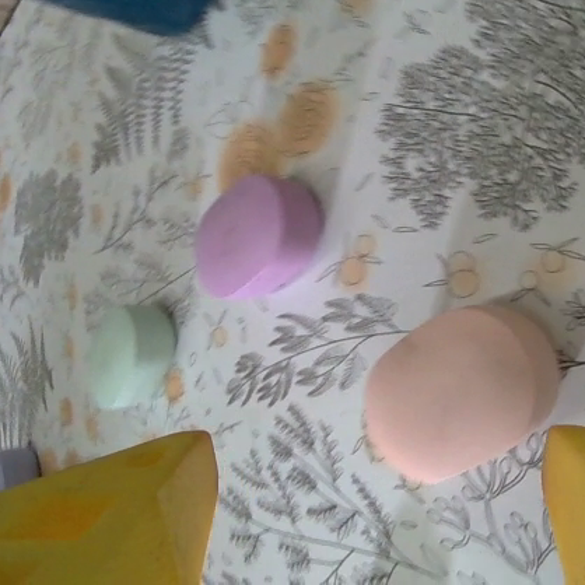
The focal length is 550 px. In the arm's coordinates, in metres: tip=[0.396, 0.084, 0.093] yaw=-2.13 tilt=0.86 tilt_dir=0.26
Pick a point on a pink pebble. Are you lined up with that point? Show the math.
Pink pebble: at (462, 389)
Where the gripper would land, going straight down: (527, 406)
Gap right in the picture ≈ -0.017 m
Gap up in the picture ≈ 0.004 m
Picture right, in the arm's axes = (cos(yaw), sin(yaw)) = (cos(-2.13), sin(-2.13)) = (-0.531, -0.848)
Picture up, in the arm's axes = (-sin(yaw), cos(yaw)) = (0.848, -0.531)
Move = gap right * picture right + gap up * picture up = -0.017 * (-0.531, -0.848) + 0.004 * (0.848, -0.531) = (0.012, 0.012) m
Goal = tip + move = (0.396, 0.084) + (0.012, 0.012) = (0.408, 0.096) m
Distance to move = sqrt(0.012^2 + 0.012^2) = 0.017 m
Lined up (within 0.02 m)? 0.017 < 0.02, so yes
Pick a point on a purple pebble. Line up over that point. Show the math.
Purple pebble: at (258, 238)
Where the gripper would land, going straight down: (527, 406)
Gap right in the picture ≈ -0.100 m
Gap up in the picture ≈ 0.053 m
Picture right, in the arm's axes = (cos(yaw), sin(yaw)) = (cos(-2.13), sin(-2.13)) = (-0.531, -0.848)
Picture up, in the arm's axes = (-sin(yaw), cos(yaw)) = (0.848, -0.531)
Move = gap right * picture right + gap up * picture up = -0.100 * (-0.531, -0.848) + 0.053 * (0.848, -0.531) = (0.098, 0.057) m
Goal = tip + move = (0.396, 0.084) + (0.098, 0.057) = (0.494, 0.141) m
Distance to move = sqrt(0.098^2 + 0.057^2) = 0.113 m
Already lined up (within 0.02 m)? 0.113 >= 0.02, so no
